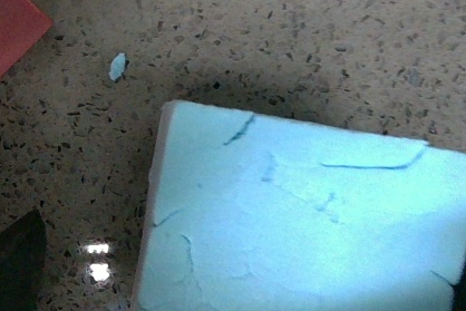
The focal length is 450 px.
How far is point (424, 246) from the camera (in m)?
0.080
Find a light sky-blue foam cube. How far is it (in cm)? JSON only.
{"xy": [299, 265], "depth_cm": 7.9}
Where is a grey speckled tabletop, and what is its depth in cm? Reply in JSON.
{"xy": [332, 9], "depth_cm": 13.5}
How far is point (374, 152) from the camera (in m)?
0.079
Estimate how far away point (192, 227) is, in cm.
7.7
